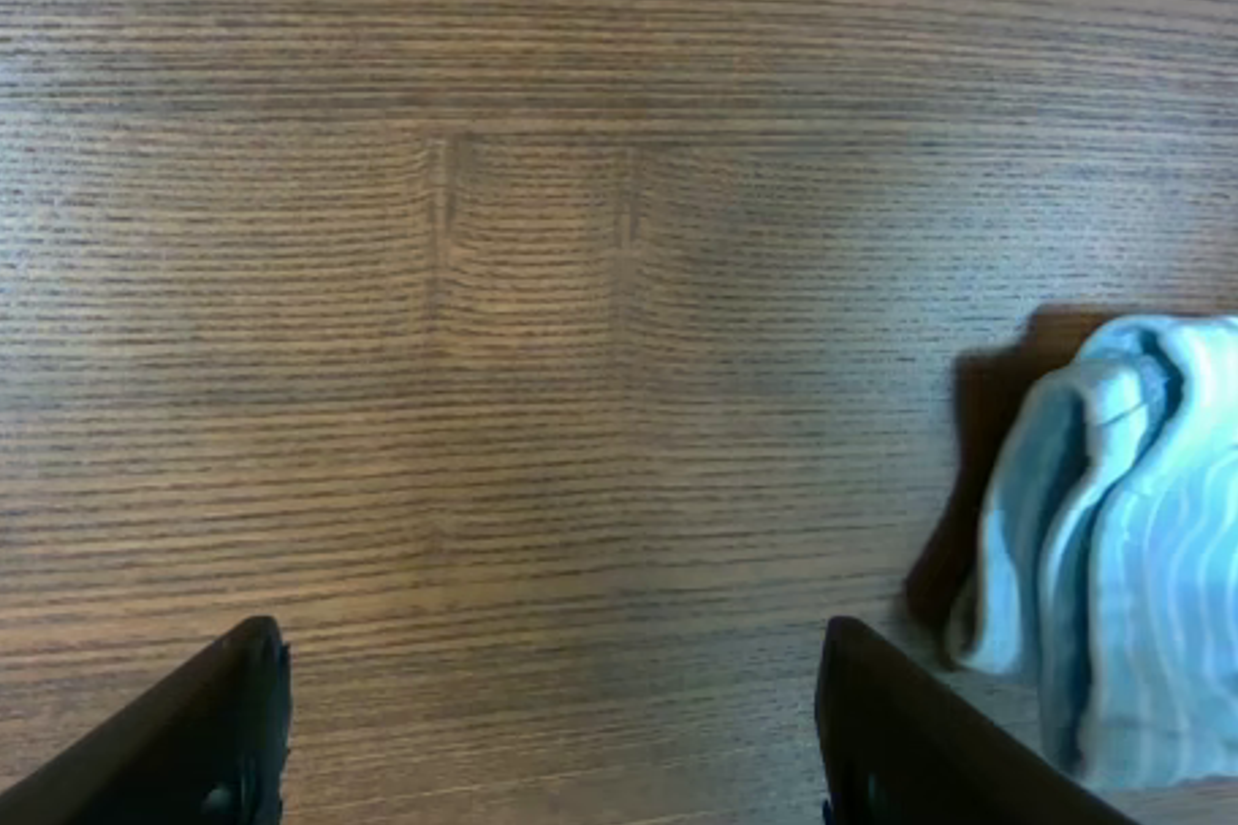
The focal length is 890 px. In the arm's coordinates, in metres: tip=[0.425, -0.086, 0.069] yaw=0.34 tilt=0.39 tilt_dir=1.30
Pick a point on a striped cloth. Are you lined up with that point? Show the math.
Striped cloth: at (1195, 590)
Going straight down, the gripper lands at: (463, 464)
Offset right in the image: about 0.168 m
Offset up in the image: about -0.036 m
Image right, in the arm's axes = (cos(yaw), sin(yaw)) = (cos(0.34), sin(0.34)) = (0.943, 0.333)
Image up, in the arm's axes = (-sin(yaw), cos(yaw)) = (-0.333, 0.943)
Move = offset right * image right + offset up * image up = 0.168 * (0.943, 0.333) + (-0.036) * (-0.333, 0.943) = (0.170, 0.022) m
Target = tip + move = (0.425, -0.086) + (0.170, 0.022) = (0.595, -0.064) m
Length of the move = sqrt(0.170^2 + 0.022^2) = 0.171 m
Lined up (within 0.02 m)? 0.171 >= 0.02, so no
